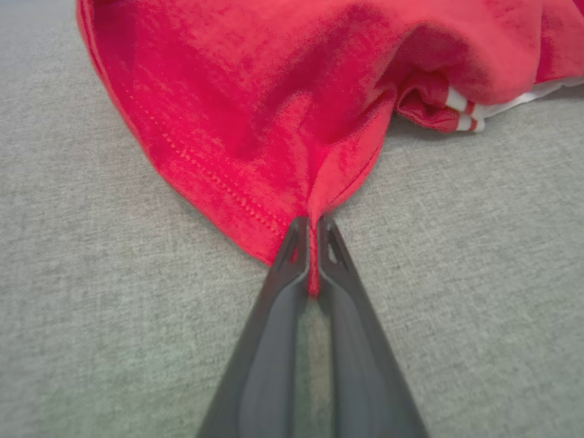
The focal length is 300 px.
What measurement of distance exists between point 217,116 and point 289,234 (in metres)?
0.053

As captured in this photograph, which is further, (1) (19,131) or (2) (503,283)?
(1) (19,131)

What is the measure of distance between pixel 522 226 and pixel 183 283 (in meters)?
0.123

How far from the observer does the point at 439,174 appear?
118mm

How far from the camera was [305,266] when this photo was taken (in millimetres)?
81

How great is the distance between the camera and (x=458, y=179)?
0.382 ft

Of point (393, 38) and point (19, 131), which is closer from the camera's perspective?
point (393, 38)

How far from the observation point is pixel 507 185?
11.4 cm

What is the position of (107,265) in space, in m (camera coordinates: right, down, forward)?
(-0.060, 0.015, 0.099)

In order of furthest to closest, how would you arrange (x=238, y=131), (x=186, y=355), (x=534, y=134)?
(x=534, y=134) > (x=238, y=131) > (x=186, y=355)

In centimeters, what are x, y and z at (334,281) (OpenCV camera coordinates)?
(1.1, 1.6, 7.7)

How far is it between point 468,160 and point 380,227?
0.177ft

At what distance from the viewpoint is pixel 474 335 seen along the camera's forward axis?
0.289 feet

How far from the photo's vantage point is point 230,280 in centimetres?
9.7

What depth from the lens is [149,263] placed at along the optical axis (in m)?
0.099

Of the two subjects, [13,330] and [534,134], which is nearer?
[13,330]

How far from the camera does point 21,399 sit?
80 mm

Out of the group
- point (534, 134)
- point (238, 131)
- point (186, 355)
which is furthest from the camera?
point (534, 134)

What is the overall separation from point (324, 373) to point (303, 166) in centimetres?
6.7

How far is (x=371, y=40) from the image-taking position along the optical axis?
0.090 metres

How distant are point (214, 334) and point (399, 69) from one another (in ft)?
0.363

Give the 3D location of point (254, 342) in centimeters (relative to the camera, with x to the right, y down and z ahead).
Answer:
(-0.8, 2.6, 6.3)

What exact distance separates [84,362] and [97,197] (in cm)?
5.8
